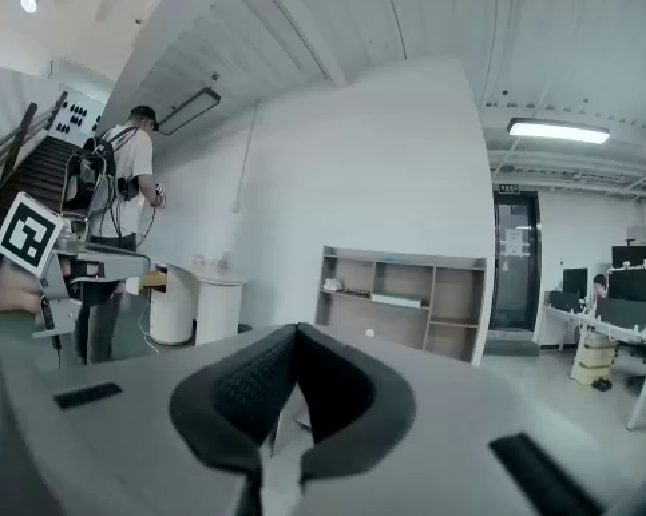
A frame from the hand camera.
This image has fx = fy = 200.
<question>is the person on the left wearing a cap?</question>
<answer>Yes, a dark one</answer>
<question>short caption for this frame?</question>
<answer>Gripper view of an office space</answer>
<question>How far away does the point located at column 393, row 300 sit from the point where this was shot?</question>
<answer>Around 98.7 cm.</answer>
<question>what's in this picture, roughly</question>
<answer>A wide-angle view past dark gripper jaws into a white-walled room with a low shelf unit, desks with monitors on the right, and a person in a cap wearing equipment on the left.</answer>
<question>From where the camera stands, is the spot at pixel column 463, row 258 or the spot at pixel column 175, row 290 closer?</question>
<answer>The spot at pixel column 463, row 258.</answer>
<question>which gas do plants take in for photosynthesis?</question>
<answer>Carbon dioxide</answer>
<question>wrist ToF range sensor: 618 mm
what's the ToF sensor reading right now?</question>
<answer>The ToF sensor reads 618 mm.</answer>
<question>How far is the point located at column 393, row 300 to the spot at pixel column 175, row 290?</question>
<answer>Around 163.9 cm.</answer>
